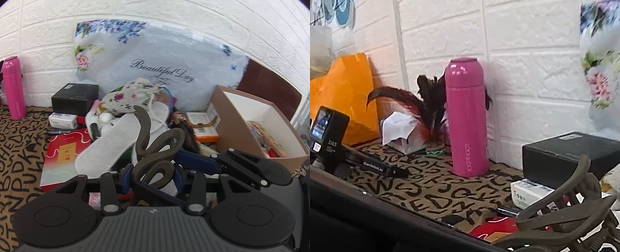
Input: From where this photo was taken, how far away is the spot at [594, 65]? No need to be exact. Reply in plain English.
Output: It's 41 cm away.
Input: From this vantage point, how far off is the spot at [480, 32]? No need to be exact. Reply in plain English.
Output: About 60 cm from the camera.
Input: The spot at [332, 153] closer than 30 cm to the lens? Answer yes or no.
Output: No.
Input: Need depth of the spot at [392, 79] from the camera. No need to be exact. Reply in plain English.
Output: The depth is 94 cm.
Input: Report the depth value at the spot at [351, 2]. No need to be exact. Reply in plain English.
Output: I'd say 111 cm.
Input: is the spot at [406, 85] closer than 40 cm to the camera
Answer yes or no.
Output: No.
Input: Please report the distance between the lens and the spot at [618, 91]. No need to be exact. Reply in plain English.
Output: Looks like 39 cm.
